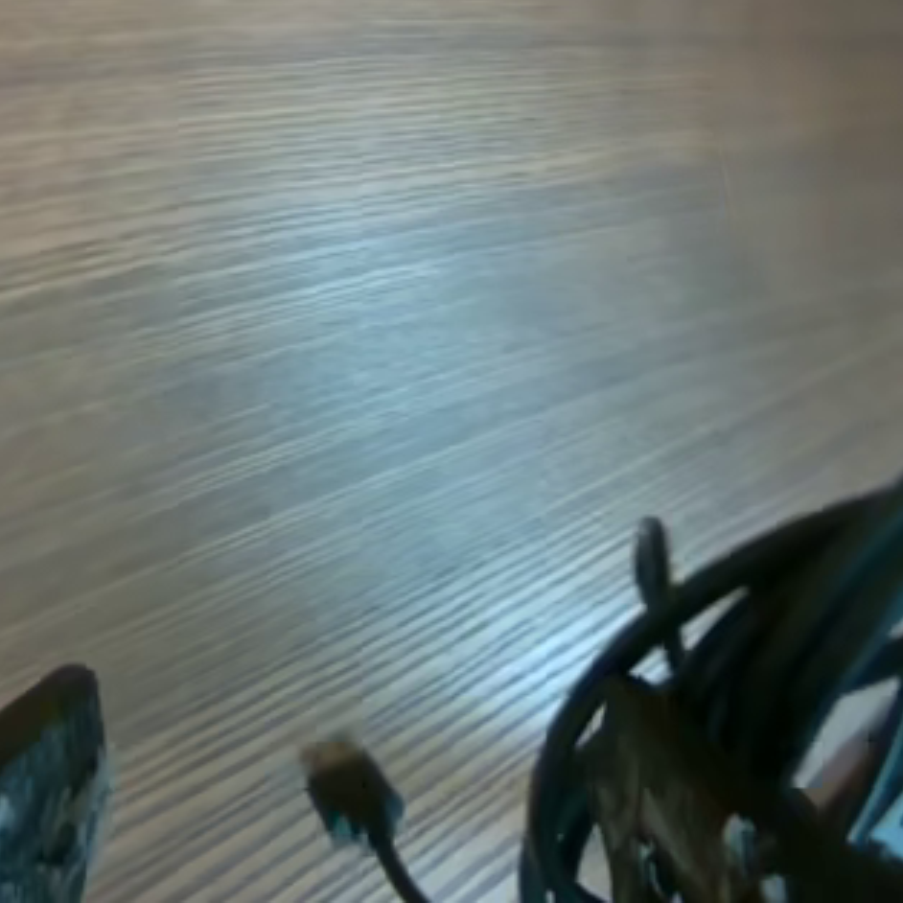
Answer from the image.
Depth reading at the small plug in inches?

11.9 in.

Planning a pinch grasp on the small plug: how wide is it in inches?

0.9 in.

